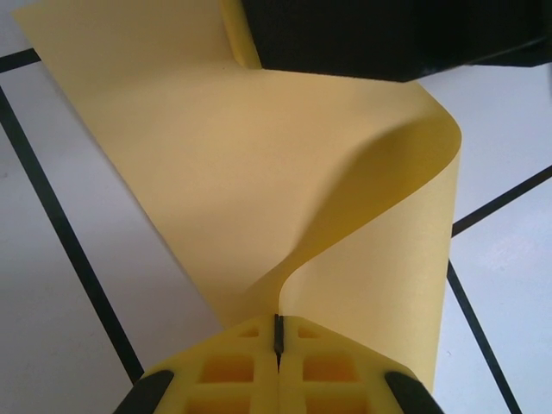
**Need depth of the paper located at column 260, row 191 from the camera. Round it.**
~10 centimeters

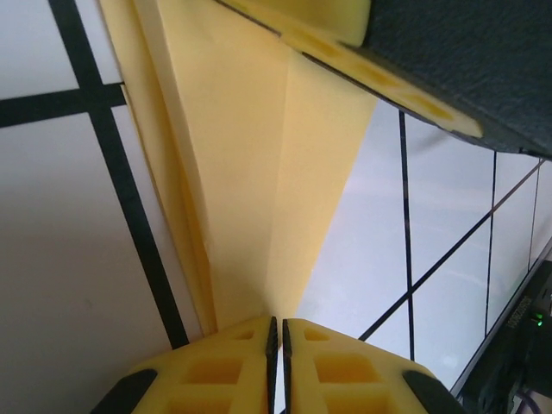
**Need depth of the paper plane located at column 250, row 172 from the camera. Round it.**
~8 centimeters

